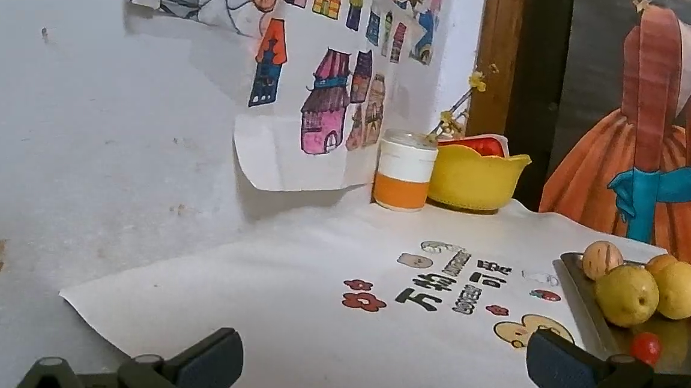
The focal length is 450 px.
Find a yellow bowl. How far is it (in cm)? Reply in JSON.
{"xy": [465, 180], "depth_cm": 67.3}
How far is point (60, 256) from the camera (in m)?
0.22
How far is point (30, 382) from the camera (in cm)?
6.9
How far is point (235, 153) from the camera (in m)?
0.35
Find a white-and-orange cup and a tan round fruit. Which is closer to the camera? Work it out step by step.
White-and-orange cup: pixel (405, 164), depth ≈ 61.5 cm
Tan round fruit: pixel (679, 280), depth ≈ 34.4 cm
Depths: 34.4 < 61.5
Answer: tan round fruit
